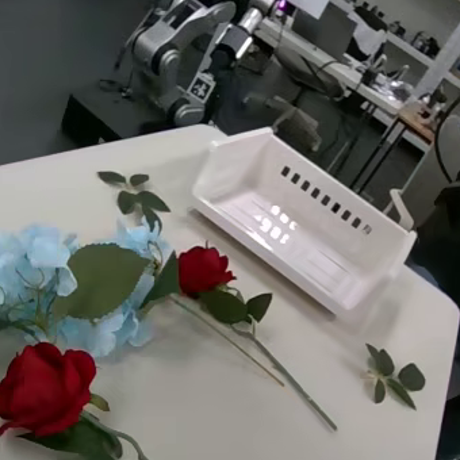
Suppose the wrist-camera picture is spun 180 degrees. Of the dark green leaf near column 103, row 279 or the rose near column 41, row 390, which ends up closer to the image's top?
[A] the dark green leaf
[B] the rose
B
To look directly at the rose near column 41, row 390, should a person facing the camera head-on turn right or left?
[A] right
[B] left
A
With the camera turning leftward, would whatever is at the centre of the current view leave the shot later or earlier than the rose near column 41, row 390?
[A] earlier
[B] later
A
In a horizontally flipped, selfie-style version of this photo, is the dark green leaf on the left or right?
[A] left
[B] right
B
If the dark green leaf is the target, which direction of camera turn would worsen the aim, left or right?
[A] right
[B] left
A
